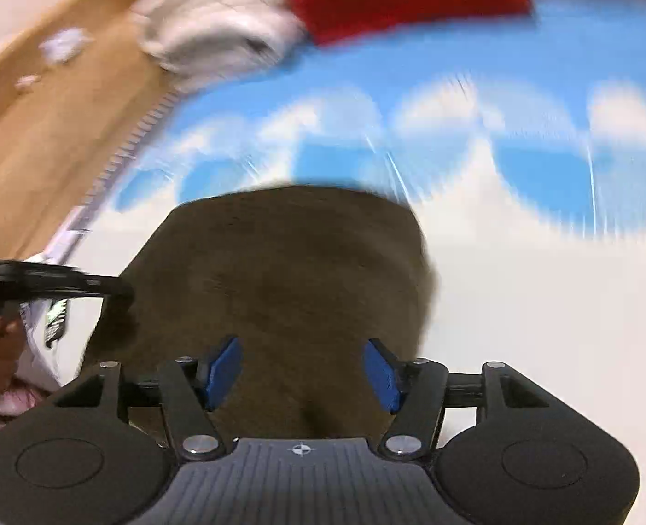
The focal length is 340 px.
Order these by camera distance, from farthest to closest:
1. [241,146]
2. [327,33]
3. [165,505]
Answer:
[327,33]
[241,146]
[165,505]

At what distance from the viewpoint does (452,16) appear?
0.59 m

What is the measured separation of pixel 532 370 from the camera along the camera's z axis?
8.30 inches

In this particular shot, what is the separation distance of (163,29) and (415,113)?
0.88 meters

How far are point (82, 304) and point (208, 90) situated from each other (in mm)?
691

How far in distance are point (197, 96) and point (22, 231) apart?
685 mm

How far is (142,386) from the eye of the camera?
0.08 metres

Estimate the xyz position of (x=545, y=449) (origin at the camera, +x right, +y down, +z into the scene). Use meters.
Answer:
(0.044, 0.036, 0.049)

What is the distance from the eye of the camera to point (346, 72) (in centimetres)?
57.3

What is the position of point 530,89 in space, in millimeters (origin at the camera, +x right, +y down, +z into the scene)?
(299, -243, 378)

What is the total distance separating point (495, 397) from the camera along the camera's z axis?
0.240 ft

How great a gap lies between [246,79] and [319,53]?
8.59 inches

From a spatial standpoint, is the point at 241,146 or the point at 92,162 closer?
the point at 241,146

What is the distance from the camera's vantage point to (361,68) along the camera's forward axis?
1.835 ft

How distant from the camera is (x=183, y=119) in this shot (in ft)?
2.58

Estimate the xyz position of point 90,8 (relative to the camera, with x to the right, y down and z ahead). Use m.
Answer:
(-0.776, -0.874, 0.721)

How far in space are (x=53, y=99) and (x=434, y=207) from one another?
112.1cm

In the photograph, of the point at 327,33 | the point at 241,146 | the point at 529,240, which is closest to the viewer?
the point at 529,240

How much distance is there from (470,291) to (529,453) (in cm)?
23.7

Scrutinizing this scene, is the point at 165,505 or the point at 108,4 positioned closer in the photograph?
the point at 165,505

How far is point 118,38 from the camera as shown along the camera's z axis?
838mm

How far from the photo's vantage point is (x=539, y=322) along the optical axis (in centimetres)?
22.9

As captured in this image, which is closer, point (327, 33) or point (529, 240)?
point (529, 240)
